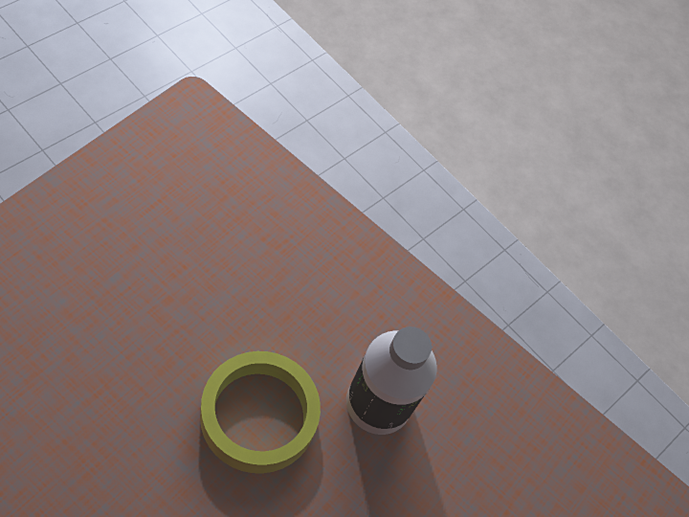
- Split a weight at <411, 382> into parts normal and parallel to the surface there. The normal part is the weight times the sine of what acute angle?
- Approx. 33 deg
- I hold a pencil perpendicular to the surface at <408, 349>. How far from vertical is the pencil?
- Approx. 0 deg
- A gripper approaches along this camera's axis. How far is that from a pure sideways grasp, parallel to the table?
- Approx. 59 deg
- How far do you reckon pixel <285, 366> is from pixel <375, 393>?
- Approx. 0.09 meters
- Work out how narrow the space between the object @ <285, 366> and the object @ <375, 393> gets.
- Approx. 0.03 meters
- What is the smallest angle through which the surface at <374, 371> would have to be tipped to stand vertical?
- Approx. 33 deg
